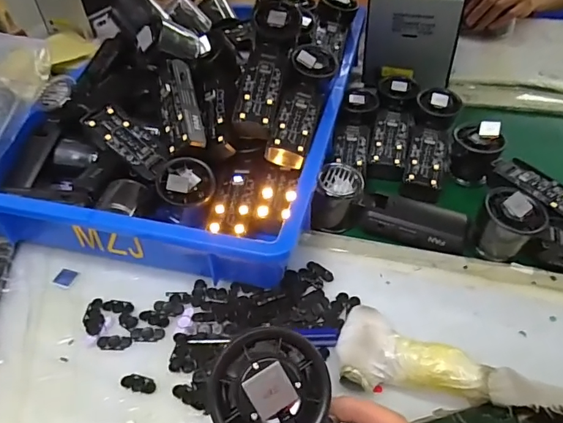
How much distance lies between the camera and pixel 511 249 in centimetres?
43.0

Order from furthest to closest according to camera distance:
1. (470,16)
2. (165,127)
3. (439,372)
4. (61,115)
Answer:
1. (470,16)
2. (61,115)
3. (165,127)
4. (439,372)

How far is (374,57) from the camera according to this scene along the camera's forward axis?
66.5cm

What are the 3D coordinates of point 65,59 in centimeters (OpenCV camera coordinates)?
(-42.5, -29.8, 87.4)

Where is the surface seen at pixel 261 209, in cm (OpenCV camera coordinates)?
(-2.0, -0.2, 45.1)

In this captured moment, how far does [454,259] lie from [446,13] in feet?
1.153

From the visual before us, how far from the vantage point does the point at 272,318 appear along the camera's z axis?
0.388m

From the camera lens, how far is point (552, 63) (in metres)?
0.704

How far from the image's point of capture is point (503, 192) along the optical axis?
0.430 metres

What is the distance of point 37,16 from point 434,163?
2.962ft

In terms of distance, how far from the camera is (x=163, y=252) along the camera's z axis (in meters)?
0.449

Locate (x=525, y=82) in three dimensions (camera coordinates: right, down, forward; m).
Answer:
(0.374, -0.197, 0.682)

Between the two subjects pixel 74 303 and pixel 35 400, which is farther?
pixel 74 303

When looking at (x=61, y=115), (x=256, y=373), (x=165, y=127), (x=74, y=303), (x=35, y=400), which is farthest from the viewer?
(x=61, y=115)

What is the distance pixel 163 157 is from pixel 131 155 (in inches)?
1.30

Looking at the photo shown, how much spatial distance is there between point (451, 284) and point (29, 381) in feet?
1.213

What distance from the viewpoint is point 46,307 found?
1.373 ft

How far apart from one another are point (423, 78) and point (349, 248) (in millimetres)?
334

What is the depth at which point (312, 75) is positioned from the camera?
511 millimetres

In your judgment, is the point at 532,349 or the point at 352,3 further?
the point at 352,3

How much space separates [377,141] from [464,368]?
312mm

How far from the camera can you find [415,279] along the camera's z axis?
0.415 meters

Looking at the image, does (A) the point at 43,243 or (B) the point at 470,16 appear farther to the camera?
(B) the point at 470,16
